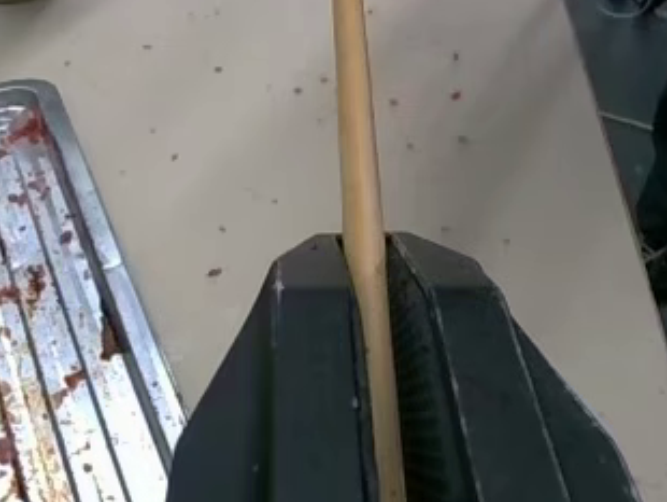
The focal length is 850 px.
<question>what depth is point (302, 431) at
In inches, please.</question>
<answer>2.5 in</answer>
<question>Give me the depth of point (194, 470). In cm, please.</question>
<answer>6.5 cm</answer>
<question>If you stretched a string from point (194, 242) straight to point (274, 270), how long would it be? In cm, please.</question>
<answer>19.7 cm</answer>
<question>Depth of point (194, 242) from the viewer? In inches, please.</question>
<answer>10.8 in</answer>
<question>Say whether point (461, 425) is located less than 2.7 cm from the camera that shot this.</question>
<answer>No</answer>
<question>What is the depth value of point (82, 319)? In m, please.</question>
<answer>0.252 m</answer>
